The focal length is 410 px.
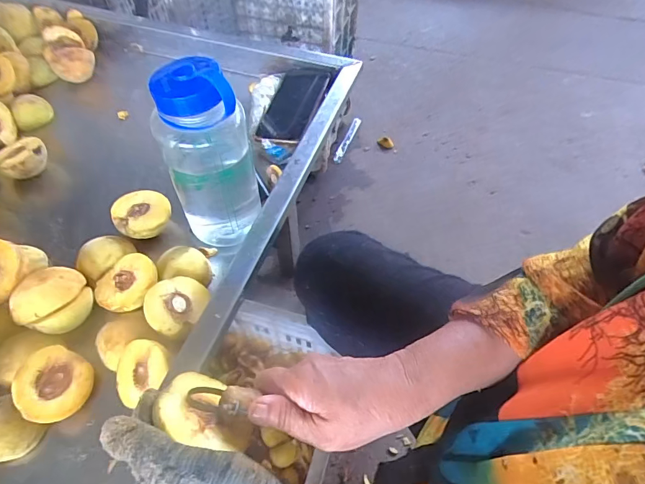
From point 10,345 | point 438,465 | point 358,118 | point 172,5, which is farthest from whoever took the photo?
point 358,118

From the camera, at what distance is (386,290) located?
444 mm

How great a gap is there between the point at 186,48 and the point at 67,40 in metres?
0.198

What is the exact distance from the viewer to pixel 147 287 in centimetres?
43.4

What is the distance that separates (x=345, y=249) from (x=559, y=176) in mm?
915

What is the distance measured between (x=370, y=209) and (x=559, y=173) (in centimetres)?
53.8

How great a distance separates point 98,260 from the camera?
0.464m

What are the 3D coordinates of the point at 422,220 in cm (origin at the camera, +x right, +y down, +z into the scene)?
(24.8, -5.3, 102.3)

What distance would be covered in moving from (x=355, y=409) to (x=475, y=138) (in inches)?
43.56

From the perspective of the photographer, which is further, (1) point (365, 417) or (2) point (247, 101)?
(2) point (247, 101)

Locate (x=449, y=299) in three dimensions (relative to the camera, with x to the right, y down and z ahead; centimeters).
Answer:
(13.6, 6.2, 44.2)

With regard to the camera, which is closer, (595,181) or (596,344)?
(596,344)

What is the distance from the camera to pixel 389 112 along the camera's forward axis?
1262 millimetres

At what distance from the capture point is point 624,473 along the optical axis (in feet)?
0.597

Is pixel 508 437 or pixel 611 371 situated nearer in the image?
pixel 611 371

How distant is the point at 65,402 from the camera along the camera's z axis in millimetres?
386

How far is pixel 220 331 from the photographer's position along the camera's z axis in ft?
1.315

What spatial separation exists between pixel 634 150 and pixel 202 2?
47.86 inches

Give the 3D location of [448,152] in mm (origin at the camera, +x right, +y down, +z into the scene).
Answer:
(359, -253, 1168)

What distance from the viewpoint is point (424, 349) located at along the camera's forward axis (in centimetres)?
29.8

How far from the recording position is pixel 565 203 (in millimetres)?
1049

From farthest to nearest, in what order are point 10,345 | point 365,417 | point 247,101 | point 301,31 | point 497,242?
point 301,31
point 497,242
point 247,101
point 10,345
point 365,417

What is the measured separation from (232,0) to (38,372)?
39.94 inches
